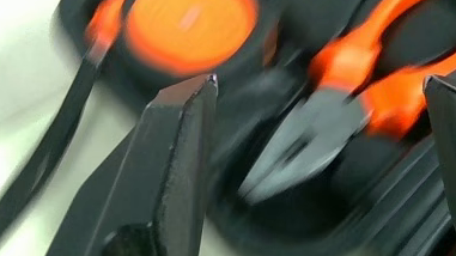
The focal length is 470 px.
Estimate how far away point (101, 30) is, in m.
0.162
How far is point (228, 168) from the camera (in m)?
0.141
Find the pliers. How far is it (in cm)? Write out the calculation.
Pixel: (314, 132)
Edges: (323, 49), (409, 128)
Apparent size = √((409 - 323)² + (128 - 49)²) = 117 px
Real size ≈ 4.1 cm
Depth = focal length × real size / apparent size = 470 × 4.1 / 117 = 16.5 cm
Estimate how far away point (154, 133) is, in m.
0.072
